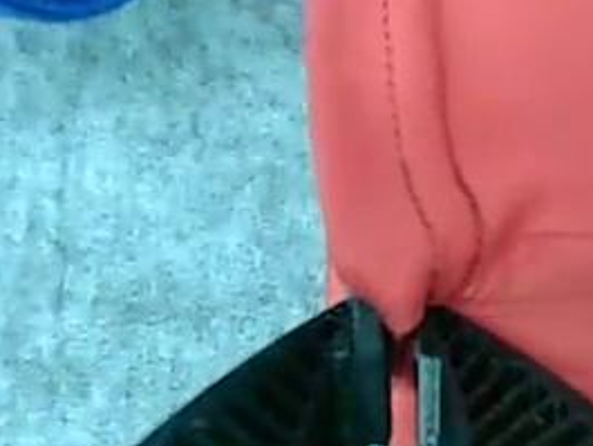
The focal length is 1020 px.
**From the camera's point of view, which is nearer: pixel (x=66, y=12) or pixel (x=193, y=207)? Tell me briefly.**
Pixel (x=66, y=12), I think.

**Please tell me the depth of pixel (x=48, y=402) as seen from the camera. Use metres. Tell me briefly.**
Roughly 0.181m from the viewpoint.

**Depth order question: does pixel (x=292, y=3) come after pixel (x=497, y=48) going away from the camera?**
yes

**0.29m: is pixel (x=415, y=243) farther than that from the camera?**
no

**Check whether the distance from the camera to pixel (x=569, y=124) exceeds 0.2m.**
no

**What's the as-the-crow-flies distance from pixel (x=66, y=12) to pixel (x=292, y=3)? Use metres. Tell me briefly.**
~0.033m

